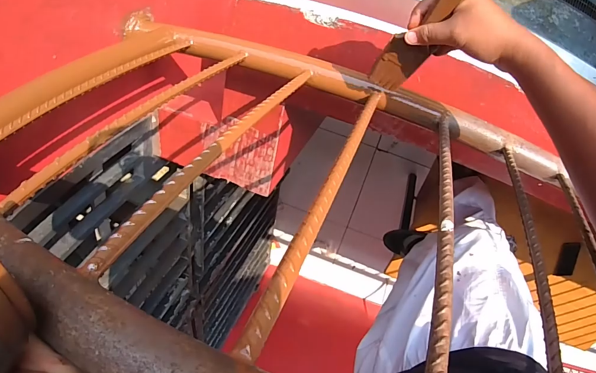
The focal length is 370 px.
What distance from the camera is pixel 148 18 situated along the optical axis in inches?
21.69

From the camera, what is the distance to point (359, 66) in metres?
0.55

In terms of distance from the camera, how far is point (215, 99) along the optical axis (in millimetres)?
789

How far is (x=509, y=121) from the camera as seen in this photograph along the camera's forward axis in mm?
506

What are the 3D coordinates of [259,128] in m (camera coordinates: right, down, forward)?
(-0.072, -0.109, 0.678)

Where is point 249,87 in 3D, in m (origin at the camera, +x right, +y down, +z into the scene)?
(-0.087, -0.179, 0.642)

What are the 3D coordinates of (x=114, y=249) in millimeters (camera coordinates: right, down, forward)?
(-107, 35, 190)

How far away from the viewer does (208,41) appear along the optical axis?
0.52 m

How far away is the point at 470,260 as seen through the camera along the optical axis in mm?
558

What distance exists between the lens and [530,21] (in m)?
3.88

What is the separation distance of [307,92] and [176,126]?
0.978 feet

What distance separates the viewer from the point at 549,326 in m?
0.20

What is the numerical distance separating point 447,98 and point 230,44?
34.5 cm

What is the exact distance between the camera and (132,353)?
0.13 m
